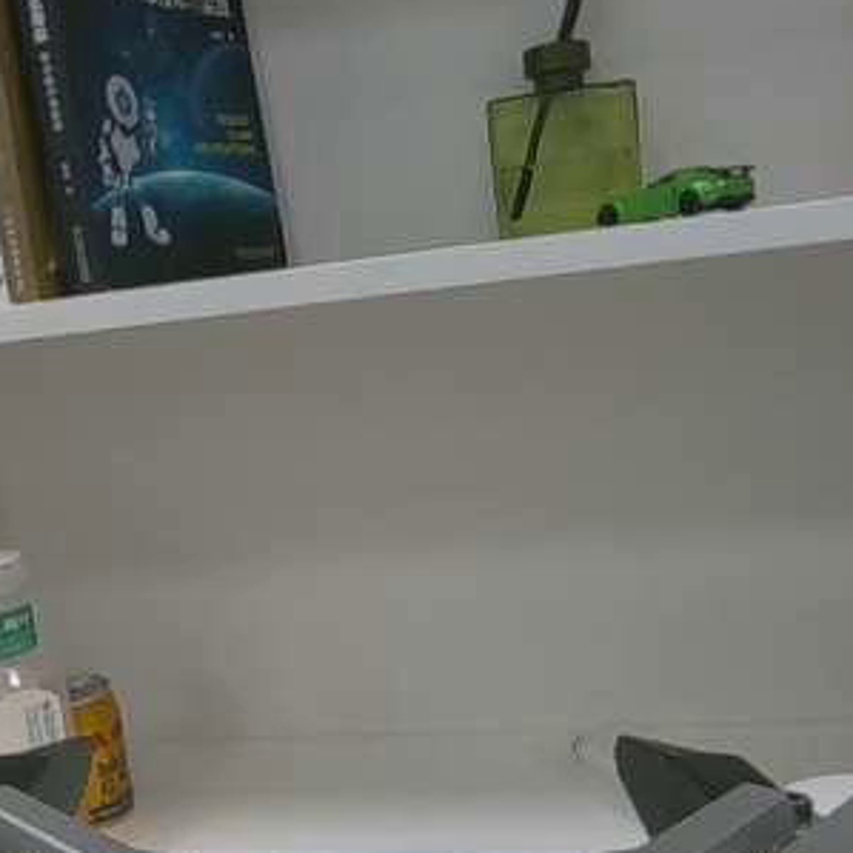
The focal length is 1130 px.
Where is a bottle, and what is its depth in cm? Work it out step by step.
Location: (569, 135)
Opposite edges: (492, 143), (637, 128)
Size in pixels = sqrt((637 - 492)^2 + (143 - 128)^2) = 146 px
True size ≈ 8.6 cm
Distance from the camera = focal length * true size / size in pixels = 1130 * 8.6 / 146 = 66.6 cm
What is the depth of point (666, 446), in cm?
75.0
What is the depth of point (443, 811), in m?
0.710
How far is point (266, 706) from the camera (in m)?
0.854
